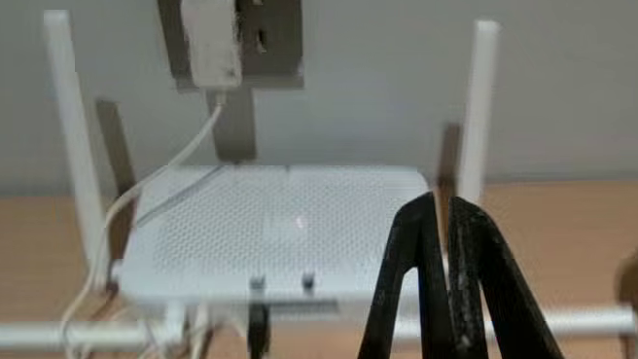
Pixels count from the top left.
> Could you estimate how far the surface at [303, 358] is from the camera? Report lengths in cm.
The camera is 42.6 centimeters from the surface at [303, 358].
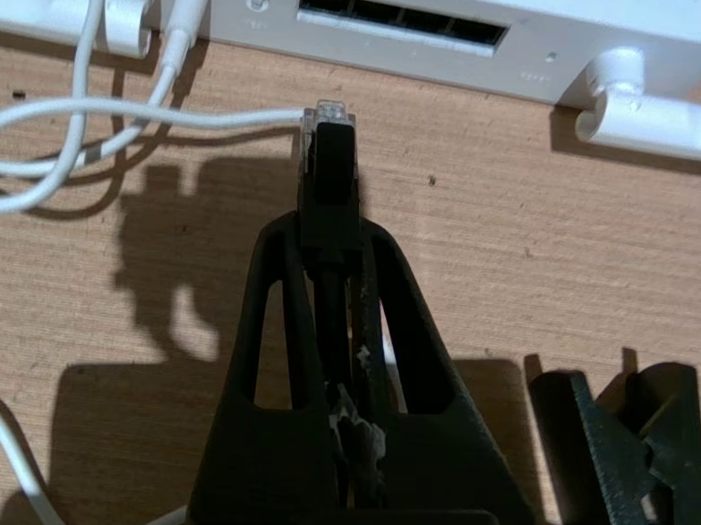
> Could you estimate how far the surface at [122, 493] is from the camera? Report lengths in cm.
The camera is 12.0 centimeters from the surface at [122, 493].
